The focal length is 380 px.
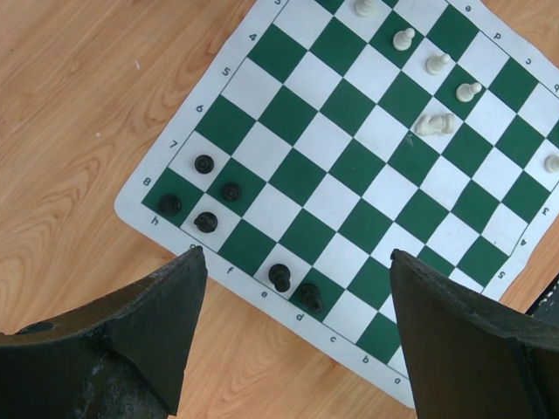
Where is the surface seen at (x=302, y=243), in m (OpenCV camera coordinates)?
(0.020, 0.029, 0.329)

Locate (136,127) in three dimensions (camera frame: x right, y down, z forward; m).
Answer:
(-0.116, -0.067, 0.315)

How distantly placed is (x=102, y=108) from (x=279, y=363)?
26.2 centimetres

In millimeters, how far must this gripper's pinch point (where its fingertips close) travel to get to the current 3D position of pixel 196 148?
198

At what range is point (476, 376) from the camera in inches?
2.98

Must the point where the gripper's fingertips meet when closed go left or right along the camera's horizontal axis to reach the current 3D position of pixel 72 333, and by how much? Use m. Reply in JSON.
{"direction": "left", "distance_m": 0.044}

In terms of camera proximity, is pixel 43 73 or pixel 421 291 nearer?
pixel 421 291

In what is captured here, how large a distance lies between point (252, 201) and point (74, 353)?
0.262m

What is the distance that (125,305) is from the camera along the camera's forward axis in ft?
0.295

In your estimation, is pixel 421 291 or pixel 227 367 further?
pixel 227 367

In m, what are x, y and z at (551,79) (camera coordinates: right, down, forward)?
(0.253, -0.121, 0.335)

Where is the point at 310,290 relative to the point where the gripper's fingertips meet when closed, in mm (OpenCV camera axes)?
(19, 50, 171)

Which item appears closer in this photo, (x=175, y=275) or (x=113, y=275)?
(x=175, y=275)

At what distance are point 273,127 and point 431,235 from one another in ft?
0.558

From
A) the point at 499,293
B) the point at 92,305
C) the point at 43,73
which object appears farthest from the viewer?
the point at 499,293

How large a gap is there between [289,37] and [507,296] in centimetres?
31.0

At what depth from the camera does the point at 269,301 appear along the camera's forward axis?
12.99 inches

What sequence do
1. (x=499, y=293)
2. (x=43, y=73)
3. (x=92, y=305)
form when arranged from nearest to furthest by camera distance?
1. (x=92, y=305)
2. (x=43, y=73)
3. (x=499, y=293)

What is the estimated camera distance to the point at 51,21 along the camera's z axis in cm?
30.6

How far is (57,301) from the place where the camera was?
1.047 ft

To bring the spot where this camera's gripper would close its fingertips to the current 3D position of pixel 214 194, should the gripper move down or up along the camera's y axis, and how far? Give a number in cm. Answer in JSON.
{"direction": "up", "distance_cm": 3.2}

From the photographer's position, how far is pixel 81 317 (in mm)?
83

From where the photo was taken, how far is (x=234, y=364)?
33.2 centimetres

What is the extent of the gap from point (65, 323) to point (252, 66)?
27.7 cm

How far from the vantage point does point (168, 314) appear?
107 millimetres

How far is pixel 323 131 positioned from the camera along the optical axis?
1.061 feet

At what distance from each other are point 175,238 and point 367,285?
6.74 inches
